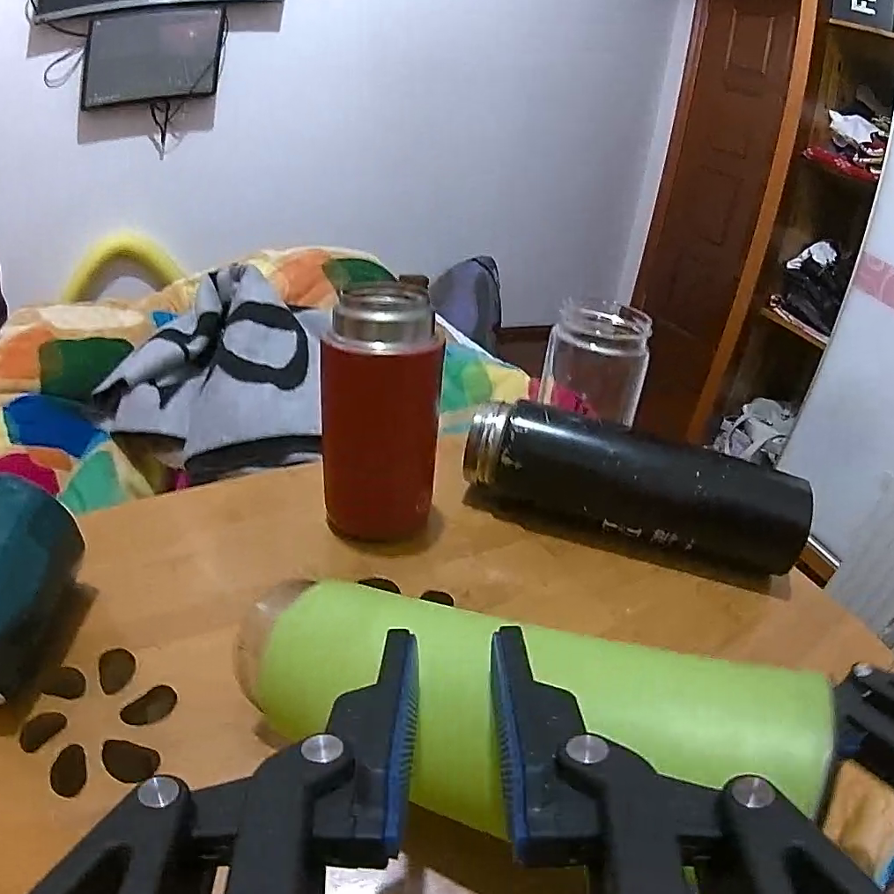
In a horizontally flipped copy of this photo, which side would the red flask seen at <381, 415> be on compared with the black flask seen at <642, 484>, left or right?
right

To tow the dark teal cup seen at <0, 587> over to the lime-green cup seen at <635, 716>, which way should the robot drag it, right or left?
right

A gripper starting at the camera moves straight at a fixed speed. Which of the lime-green cup seen at <635, 716> or the red flask seen at <381, 415> takes less time to reach?
the lime-green cup

Moving straight at a fixed speed, which of the black flask seen at <642, 484> or the lime-green cup seen at <635, 716> would take the camera fewer seconds to touch?
the lime-green cup

If the photo were rotated 180 degrees, which side would the black flask seen at <642, 484> end up on, left or right?
left

